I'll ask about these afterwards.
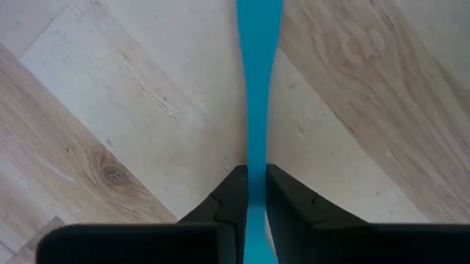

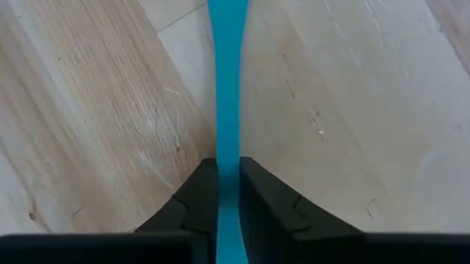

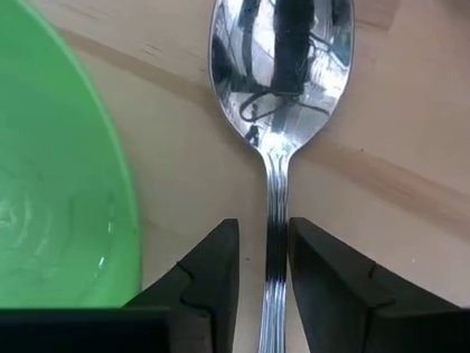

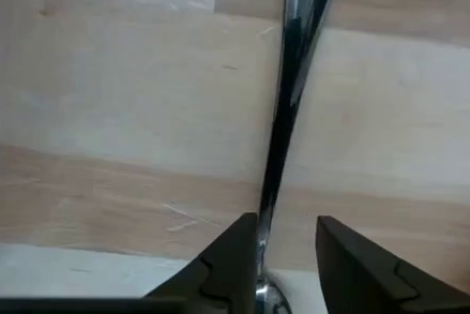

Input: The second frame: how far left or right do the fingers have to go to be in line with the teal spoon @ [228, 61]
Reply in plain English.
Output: Relative to the jaws, the side-to-side position of the teal spoon @ [228, 61] is 1 mm to the left.
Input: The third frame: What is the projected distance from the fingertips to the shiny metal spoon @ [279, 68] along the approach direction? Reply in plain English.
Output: Depth-wise, along the approach, the shiny metal spoon @ [279, 68] lies in front of the fingers by 5 mm.
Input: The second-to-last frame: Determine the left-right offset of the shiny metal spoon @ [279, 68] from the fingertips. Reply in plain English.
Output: The horizontal offset in the image from the tool tip to the shiny metal spoon @ [279, 68] is 2 mm to the right.
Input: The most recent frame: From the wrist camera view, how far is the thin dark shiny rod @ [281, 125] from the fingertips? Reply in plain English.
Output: The thin dark shiny rod @ [281, 125] lies roughly 35 mm from the fingertips.
